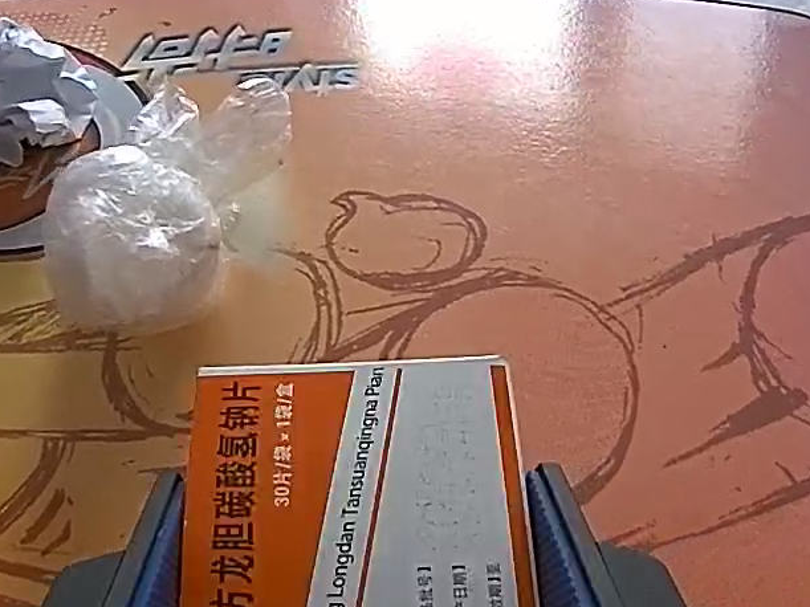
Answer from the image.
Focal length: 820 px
Prompt: For the white plastic packet at (137, 220), is its width over 2cm? (yes/no)
Response: yes

Prompt: What's the camera's distance to the white plastic packet at (137, 220) (centimeters)?
Response: approx. 17.0cm

Prompt: Of the paper at (11, 89) and the orange-and-white pill box, which lies nearer to the camera?
Response: the orange-and-white pill box

